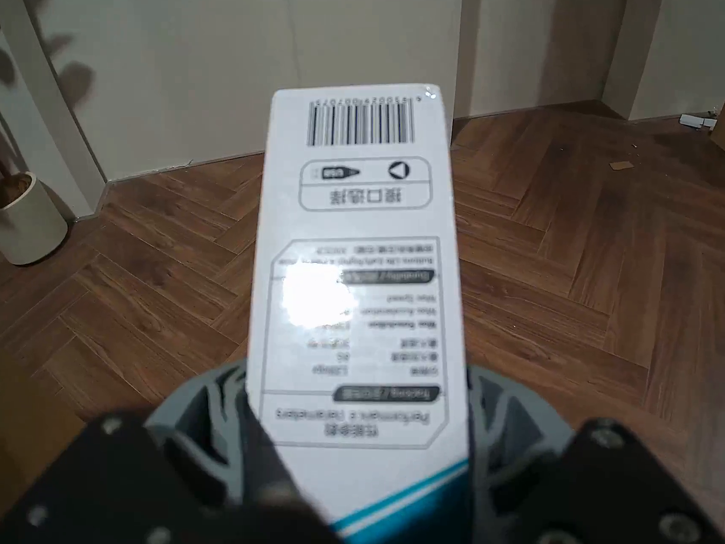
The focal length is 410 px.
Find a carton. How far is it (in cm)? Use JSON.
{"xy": [353, 289], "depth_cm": 8.5}
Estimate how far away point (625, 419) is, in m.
0.75
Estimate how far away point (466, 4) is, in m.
1.36
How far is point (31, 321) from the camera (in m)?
1.02
